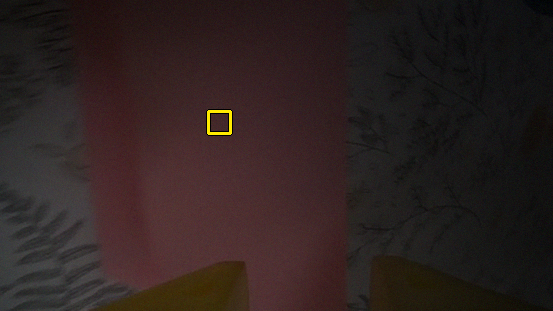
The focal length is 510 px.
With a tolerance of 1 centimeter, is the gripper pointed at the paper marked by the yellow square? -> No.
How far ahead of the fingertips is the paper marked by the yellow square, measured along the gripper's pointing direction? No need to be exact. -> 6 centimeters more.
